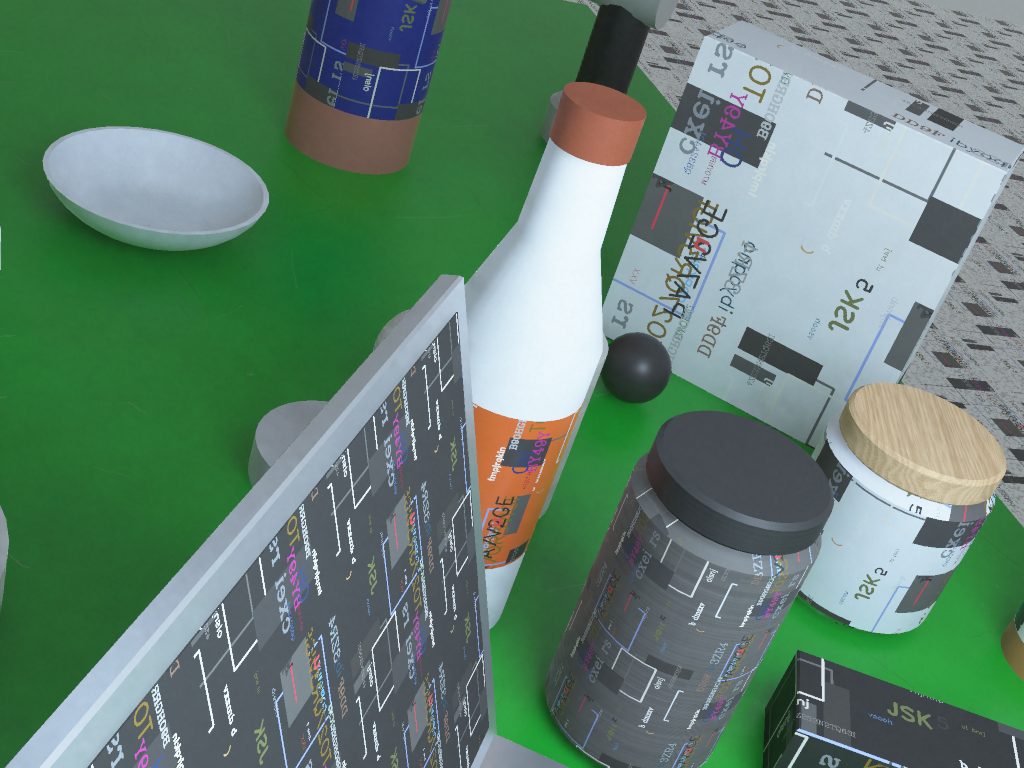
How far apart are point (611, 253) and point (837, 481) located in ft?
1.087

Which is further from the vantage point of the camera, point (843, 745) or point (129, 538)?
point (129, 538)

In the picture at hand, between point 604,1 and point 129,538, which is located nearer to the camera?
point 129,538

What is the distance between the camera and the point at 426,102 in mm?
1039

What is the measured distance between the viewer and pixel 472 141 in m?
1.002

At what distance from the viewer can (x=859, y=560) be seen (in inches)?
24.43

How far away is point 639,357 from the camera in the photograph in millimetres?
733

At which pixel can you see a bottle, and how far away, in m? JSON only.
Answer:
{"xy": [543, 321], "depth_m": 0.484}

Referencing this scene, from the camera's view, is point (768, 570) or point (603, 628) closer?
point (768, 570)

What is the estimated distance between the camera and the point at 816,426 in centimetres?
76.8

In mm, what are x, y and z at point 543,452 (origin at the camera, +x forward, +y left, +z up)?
(515, -12, -26)

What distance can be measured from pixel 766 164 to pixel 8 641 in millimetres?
449

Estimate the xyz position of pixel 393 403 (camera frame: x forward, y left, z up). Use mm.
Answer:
(378, 33, -5)

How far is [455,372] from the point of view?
16.80 inches

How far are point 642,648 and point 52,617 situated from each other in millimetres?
222

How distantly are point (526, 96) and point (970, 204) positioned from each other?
0.503m

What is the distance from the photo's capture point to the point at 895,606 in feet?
2.068

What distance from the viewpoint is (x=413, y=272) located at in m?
0.812

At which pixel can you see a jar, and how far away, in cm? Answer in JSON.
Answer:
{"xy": [898, 505], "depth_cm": 60.2}
